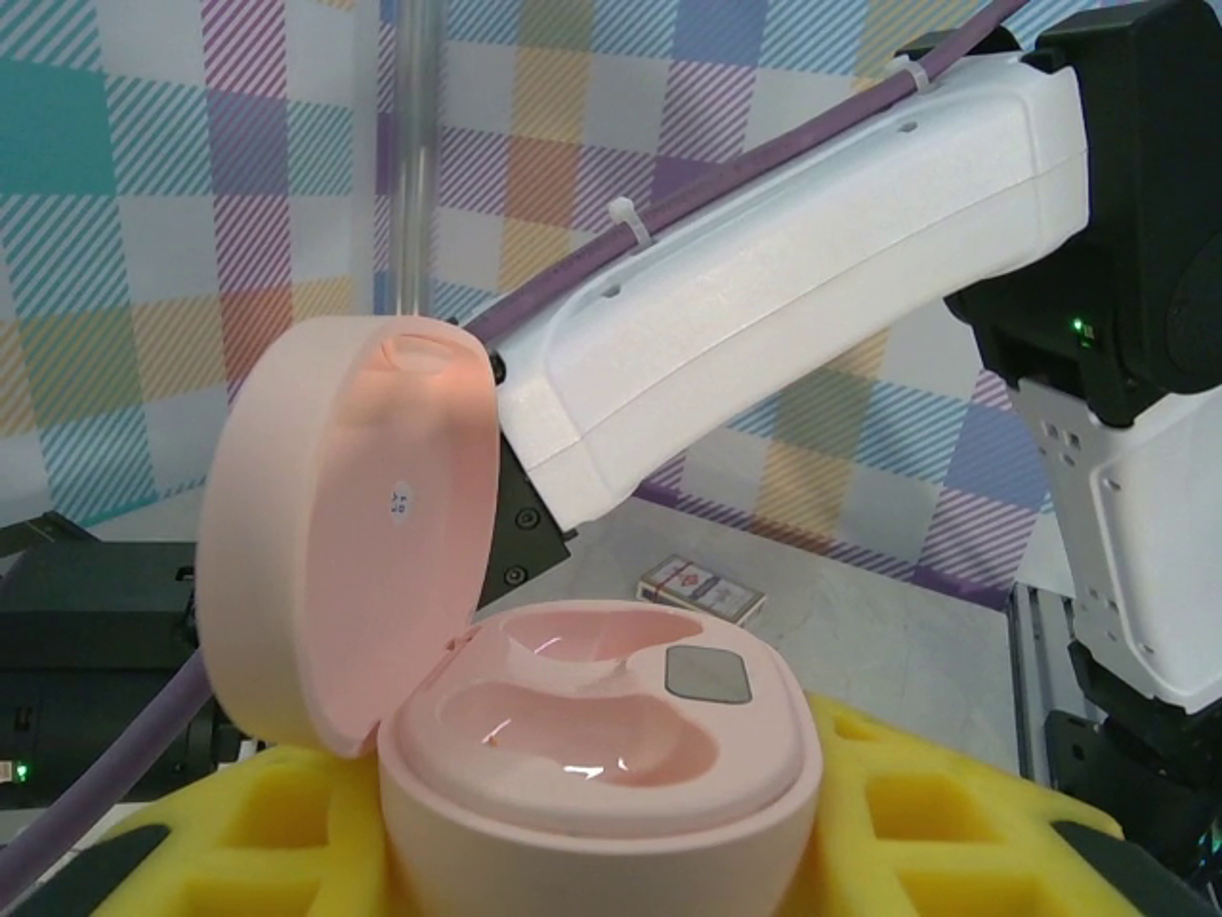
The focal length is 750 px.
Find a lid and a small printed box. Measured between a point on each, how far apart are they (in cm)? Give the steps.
Lid: at (312, 539), depth ≈ 5.6 cm
Small printed box: at (680, 583), depth ≈ 61.1 cm
Offset across the image ≈ 12.8 cm
Depth offset = 61.1 − 5.6 = 55.5 cm
Distance = √(offset across the image² + depth offset²) = √(12.8² + 55.5²) = 57.0 cm
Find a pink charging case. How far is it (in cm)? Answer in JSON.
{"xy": [608, 759], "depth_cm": 6.2}
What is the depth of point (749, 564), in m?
0.694
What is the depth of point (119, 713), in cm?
19.2
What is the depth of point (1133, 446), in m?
0.261
